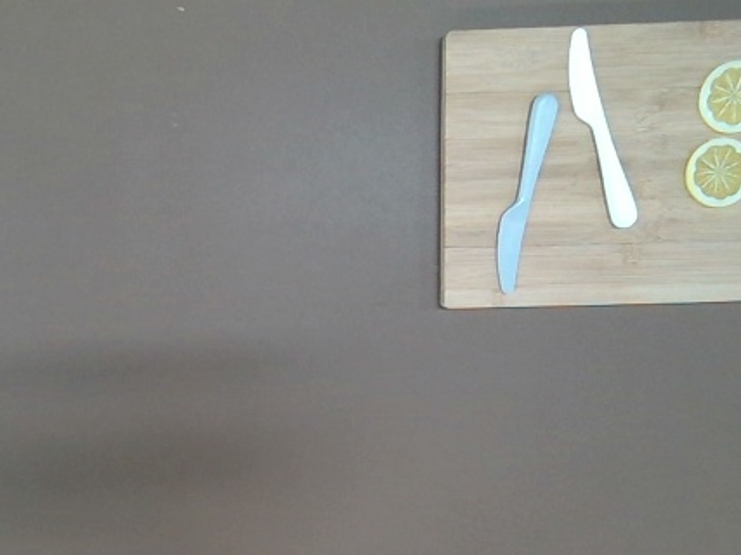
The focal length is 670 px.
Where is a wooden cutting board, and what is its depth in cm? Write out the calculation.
Position in the image: (689, 252)
Opposite edges: (629, 24), (637, 301)
Size in the image = √((637 − 629)² + (301 − 24)²) = 277 px
True size ≈ 23.9 cm
Distance from the camera = focal length × true size ÷ size in the image = 670 × 23.9 ÷ 277 = 57.8 cm
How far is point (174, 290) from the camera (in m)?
0.628
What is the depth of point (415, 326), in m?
0.627
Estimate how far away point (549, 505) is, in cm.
65.1
